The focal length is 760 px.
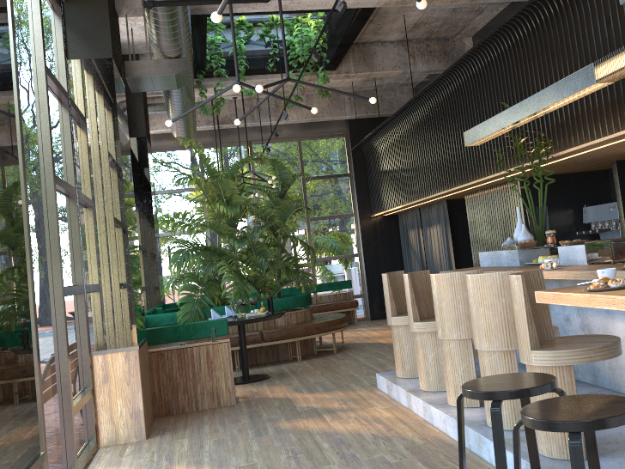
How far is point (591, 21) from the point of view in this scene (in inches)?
242

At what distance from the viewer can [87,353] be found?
6542mm

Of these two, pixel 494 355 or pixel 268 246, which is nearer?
pixel 494 355

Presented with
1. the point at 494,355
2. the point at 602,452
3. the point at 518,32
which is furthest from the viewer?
the point at 518,32

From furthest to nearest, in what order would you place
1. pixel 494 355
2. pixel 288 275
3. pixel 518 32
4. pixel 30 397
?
pixel 288 275 → pixel 518 32 → pixel 494 355 → pixel 30 397

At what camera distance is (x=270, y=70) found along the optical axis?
35.4ft

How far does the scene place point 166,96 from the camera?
31.8 ft

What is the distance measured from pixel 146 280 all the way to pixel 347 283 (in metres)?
5.37

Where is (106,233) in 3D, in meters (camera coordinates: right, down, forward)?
(-1.74, -0.02, 6.67)

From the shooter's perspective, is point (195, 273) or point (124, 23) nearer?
point (124, 23)

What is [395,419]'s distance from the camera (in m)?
6.09

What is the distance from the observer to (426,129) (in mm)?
11126

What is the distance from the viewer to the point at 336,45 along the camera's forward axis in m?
9.81

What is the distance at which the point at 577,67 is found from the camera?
6528 millimetres

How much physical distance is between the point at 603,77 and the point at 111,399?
4666 mm

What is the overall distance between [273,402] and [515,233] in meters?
2.85

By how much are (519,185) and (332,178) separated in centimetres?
653

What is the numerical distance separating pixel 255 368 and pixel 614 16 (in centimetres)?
641

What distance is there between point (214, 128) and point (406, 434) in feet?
30.9

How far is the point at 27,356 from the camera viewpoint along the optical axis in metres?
2.70

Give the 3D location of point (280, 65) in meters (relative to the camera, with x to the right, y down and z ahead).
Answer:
(-0.42, -2.17, 9.78)

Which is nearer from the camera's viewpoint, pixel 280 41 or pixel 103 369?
pixel 103 369

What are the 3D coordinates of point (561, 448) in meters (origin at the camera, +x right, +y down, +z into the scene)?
(1.30, 1.11, 3.94)
